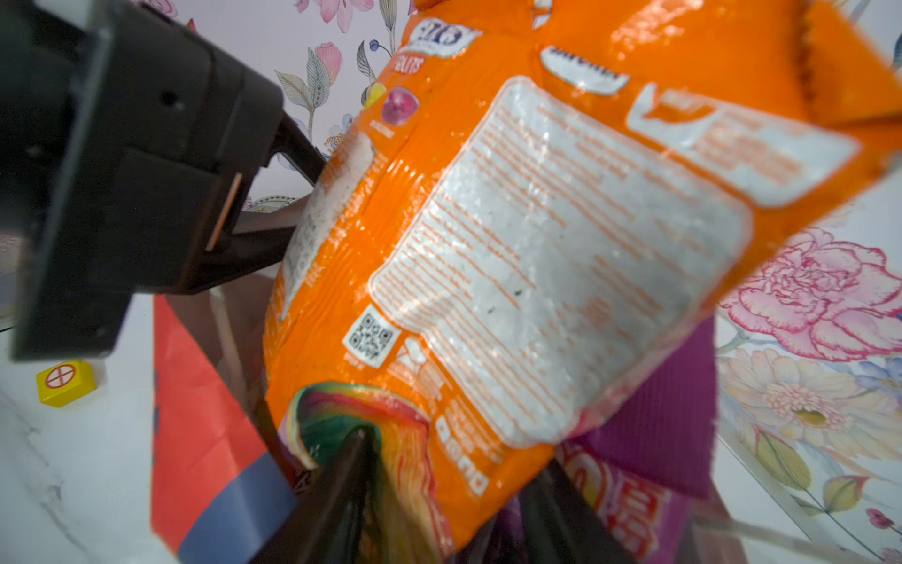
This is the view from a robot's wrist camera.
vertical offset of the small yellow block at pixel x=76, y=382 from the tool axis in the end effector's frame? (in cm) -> Down: 13.1 centimetres
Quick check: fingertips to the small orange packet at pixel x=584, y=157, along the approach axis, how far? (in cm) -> 0.6 centimetres
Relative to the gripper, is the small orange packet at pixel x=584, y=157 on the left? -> No
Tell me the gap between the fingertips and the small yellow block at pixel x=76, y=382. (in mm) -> 396 millimetres
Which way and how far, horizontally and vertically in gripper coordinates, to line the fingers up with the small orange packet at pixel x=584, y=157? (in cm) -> Right: 2.9 centimetres / up: 7.8 centimetres
